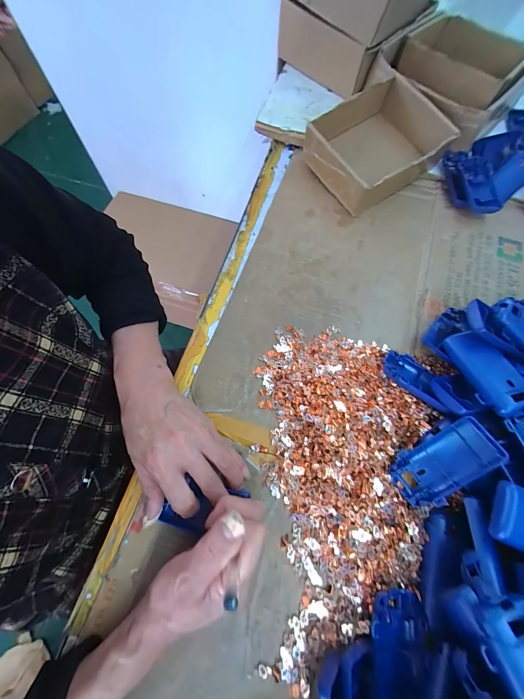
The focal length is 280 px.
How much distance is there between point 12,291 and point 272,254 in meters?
0.28

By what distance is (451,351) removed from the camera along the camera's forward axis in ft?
0.98

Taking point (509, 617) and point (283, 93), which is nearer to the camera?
point (509, 617)

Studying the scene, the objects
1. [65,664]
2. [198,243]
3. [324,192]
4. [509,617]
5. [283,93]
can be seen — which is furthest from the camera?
[198,243]

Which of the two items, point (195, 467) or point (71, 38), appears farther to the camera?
point (71, 38)

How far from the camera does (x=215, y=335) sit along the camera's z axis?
34.2cm

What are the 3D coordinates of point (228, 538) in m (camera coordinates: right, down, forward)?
(-0.023, 0.126, 0.185)

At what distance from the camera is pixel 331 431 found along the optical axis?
0.28 metres

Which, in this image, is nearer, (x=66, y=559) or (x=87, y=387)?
(x=87, y=387)

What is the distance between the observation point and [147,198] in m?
0.89

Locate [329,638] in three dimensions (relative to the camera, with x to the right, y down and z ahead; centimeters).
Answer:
(5.8, 24.9, 23.9)

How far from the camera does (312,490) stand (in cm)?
27.0

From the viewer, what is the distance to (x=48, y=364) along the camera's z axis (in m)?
0.21

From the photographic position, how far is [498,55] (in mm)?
462

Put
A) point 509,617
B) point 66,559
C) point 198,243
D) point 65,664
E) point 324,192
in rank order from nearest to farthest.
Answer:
point 509,617 < point 65,664 < point 66,559 < point 324,192 < point 198,243

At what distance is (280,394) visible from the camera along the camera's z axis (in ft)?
1.01

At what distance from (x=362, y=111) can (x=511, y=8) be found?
0.84 m

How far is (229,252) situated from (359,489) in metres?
0.33

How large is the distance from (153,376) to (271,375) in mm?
126

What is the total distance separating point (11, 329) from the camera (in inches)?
7.36

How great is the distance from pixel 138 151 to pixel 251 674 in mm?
980

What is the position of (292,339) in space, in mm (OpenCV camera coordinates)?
(37, -12, 338)

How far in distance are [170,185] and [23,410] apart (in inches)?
31.66
